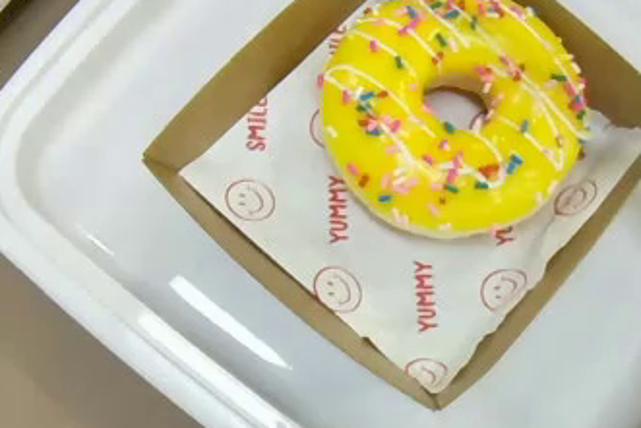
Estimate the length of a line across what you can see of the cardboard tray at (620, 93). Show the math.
Actual size ≈ 13.6 cm
Edges: (271, 22), (566, 277)
Size in the image = sqrt((566 - 271)^2 + (277 - 22)^2) = 390 px
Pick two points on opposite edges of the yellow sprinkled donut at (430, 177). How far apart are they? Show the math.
Actual size ≈ 9.1 cm
Edges: (323, 132), (583, 89)
Size in the image = sqrt((583 - 323)^2 + (132 - 89)^2) = 264 px
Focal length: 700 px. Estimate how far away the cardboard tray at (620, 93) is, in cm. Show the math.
Depth = focal length * actual size / size in the image = 700 * 13.6 / 390 = 24.4 cm
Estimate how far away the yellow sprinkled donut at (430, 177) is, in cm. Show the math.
Depth = focal length * actual size / size in the image = 700 * 9.1 / 264 = 24.1 cm
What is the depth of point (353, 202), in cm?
25.0
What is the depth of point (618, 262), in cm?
25.9
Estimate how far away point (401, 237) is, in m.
0.25
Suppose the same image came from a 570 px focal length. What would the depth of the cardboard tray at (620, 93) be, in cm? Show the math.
Depth = focal length * actual size / size in the image = 570 * 13.6 / 390 = 19.9 cm
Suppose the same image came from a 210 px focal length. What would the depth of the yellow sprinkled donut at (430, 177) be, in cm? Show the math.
Depth = focal length * actual size / size in the image = 210 * 9.1 / 264 = 7.2 cm
